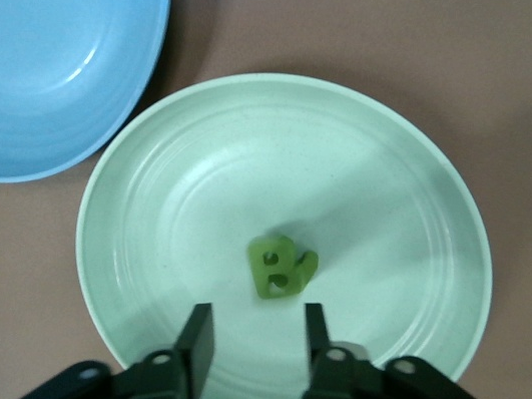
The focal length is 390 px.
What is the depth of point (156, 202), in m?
0.21
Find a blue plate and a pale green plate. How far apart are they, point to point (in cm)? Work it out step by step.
Blue plate: pixel (64, 18), depth ≈ 18.5 cm
Pale green plate: pixel (239, 158), depth ≈ 19.4 cm
Difference across the image ≈ 10.7 cm
Depth difference = 19.4 − 18.5 = 0.9 cm
Distance = √(difference across the image² + depth difference²) = √(10.7² + 0.9²) = 10.7 cm
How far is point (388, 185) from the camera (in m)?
0.18
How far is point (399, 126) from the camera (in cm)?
15.8
